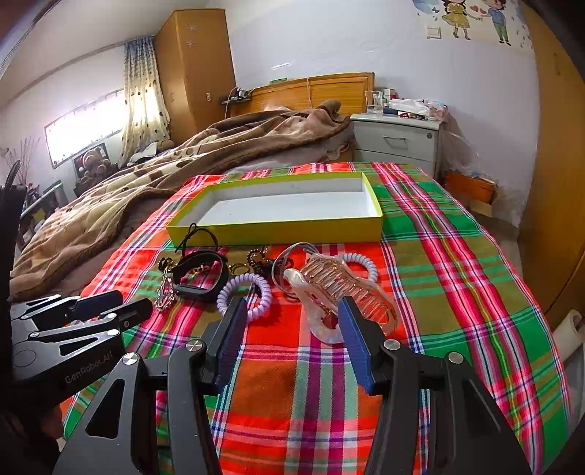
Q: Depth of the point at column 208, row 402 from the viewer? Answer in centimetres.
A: 12.2
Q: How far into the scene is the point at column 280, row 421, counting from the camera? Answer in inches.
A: 4.3
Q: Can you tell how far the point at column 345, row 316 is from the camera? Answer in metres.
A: 0.103
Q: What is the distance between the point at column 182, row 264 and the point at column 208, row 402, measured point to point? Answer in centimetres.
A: 14.5
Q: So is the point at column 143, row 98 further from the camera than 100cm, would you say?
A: Yes
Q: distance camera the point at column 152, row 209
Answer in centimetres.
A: 53.6
